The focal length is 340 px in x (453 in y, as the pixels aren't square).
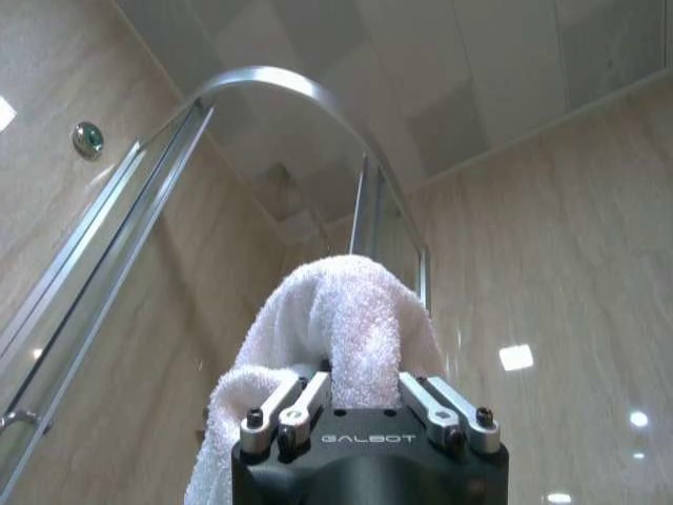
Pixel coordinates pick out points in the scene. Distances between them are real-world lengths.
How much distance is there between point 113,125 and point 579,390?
1.641m

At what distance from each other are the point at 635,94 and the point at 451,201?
0.678m

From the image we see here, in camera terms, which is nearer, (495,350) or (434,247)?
(495,350)

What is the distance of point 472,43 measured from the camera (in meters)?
1.216

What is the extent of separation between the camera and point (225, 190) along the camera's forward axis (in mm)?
1676

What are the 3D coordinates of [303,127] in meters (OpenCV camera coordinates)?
(-0.161, -0.437, 1.523)

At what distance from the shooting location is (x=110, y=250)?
78.3cm

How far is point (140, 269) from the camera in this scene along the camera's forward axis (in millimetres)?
1244

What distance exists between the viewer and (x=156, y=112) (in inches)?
56.33

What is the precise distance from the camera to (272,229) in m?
1.913

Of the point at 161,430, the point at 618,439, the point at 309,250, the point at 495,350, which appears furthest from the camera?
the point at 309,250

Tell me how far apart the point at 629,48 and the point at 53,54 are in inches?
76.88

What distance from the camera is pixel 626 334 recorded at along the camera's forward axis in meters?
0.881

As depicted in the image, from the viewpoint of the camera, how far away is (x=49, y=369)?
24.76 inches

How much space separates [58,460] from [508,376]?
128.6cm

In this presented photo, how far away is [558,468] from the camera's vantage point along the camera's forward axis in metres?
0.817

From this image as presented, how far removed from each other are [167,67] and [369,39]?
0.881 meters

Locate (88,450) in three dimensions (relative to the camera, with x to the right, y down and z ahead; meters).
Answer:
(-0.746, 0.429, 1.008)

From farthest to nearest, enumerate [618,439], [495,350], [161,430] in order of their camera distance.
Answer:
1. [161,430]
2. [495,350]
3. [618,439]

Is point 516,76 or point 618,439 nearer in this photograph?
point 618,439

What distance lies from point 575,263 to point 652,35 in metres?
0.649

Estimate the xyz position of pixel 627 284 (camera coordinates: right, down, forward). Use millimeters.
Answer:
(794, 54, 934)

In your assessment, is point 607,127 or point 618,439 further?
point 607,127
